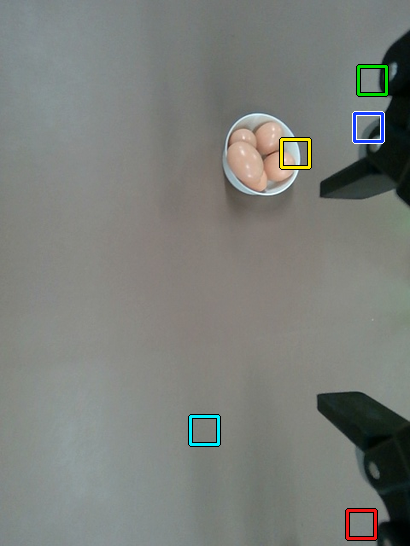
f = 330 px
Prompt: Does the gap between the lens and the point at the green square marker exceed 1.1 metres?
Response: No.

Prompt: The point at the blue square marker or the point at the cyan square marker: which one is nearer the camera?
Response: The point at the cyan square marker.

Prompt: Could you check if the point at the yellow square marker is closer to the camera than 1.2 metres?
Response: Yes.

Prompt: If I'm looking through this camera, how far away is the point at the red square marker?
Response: ~0.569 metres.

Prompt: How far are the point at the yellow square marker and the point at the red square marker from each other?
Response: ~0.637 metres.

